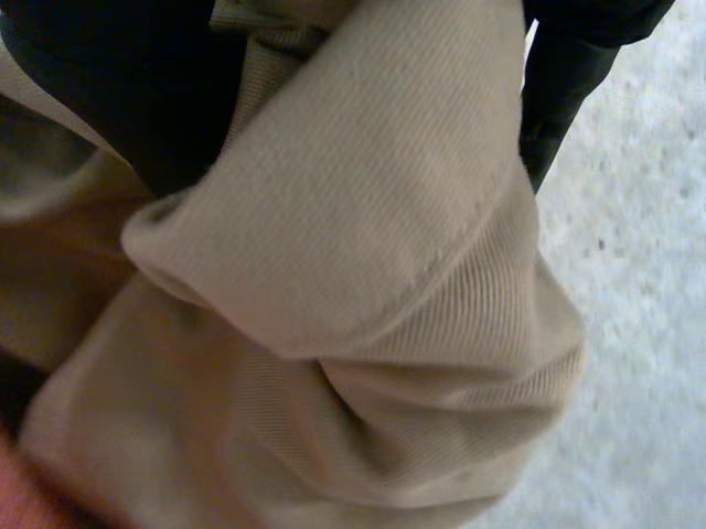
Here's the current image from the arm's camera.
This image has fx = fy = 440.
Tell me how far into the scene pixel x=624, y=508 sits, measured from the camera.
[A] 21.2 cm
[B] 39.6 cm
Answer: [B] 39.6 cm
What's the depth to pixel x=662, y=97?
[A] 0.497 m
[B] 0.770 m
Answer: [A] 0.497 m
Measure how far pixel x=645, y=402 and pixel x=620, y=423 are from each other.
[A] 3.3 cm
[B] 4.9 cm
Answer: [A] 3.3 cm
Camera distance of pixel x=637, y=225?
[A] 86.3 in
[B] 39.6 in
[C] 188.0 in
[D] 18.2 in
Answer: [D] 18.2 in
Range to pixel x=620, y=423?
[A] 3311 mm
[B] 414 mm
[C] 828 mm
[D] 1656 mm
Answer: [B] 414 mm
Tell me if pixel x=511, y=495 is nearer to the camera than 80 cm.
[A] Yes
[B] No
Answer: [A] Yes
